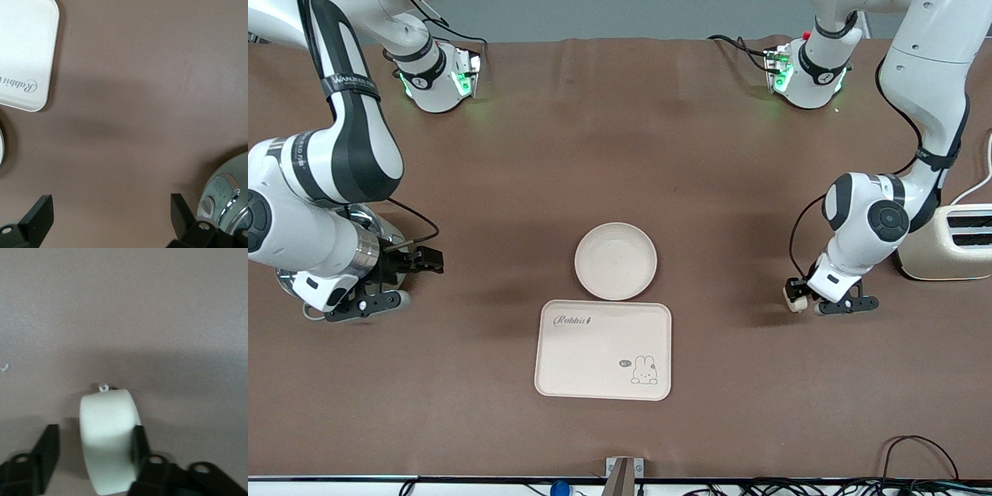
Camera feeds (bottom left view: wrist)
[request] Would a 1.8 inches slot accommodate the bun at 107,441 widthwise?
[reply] Yes
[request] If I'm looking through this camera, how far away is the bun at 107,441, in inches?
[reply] 5.6 inches
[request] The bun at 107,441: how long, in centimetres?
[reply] 6.0 centimetres
